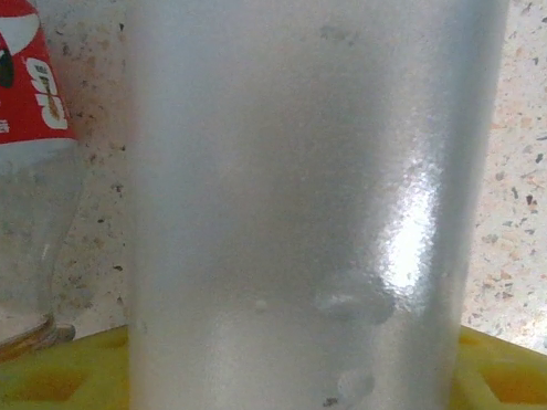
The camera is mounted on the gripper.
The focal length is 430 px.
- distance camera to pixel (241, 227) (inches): 2.1
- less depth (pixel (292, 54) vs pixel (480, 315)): pixel (292, 54)
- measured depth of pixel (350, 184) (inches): 2.1
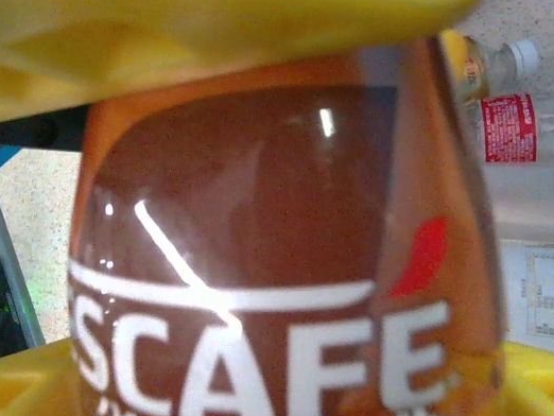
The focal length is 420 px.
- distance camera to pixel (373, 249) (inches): 2.2
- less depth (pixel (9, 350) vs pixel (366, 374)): pixel (366, 374)
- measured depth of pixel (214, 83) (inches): 2.2
